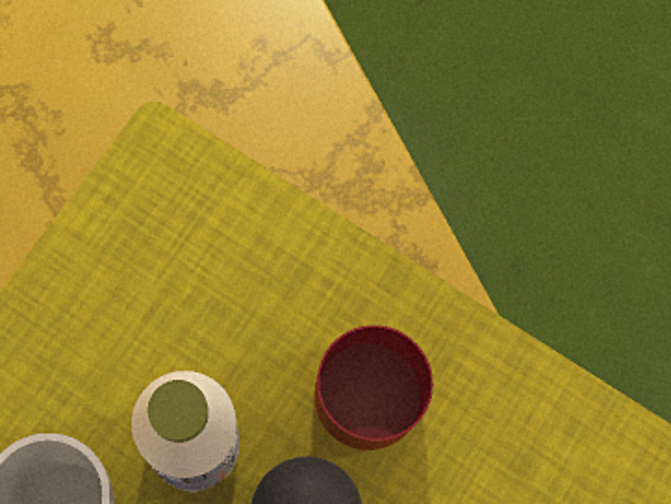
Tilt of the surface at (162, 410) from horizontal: 0°
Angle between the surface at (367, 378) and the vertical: 90°
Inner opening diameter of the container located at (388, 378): 6.6 cm
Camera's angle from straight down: 16°
